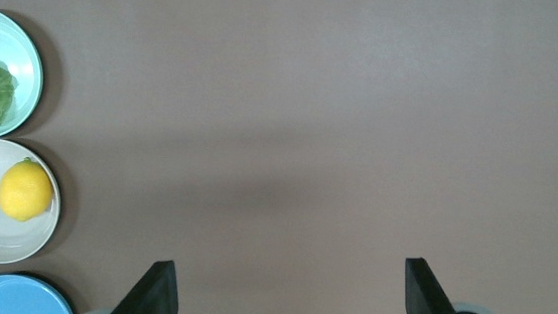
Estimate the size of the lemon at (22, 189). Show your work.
True size ≈ 7.6 cm
Edge pixels: (9, 169), (39, 214)
Size in the image = sqrt((39 - 9)^2 + (214 - 169)^2) = 54 px
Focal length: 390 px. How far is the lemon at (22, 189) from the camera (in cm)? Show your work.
Distance = focal length * true size / size in the image = 390 * 7.6 / 54 = 54.9 cm
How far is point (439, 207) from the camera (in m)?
0.591
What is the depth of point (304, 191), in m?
0.597
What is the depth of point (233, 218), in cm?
60.5
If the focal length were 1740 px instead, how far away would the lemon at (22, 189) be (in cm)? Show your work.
Distance = focal length * true size / size in the image = 1740 * 7.6 / 54 = 244.9 cm
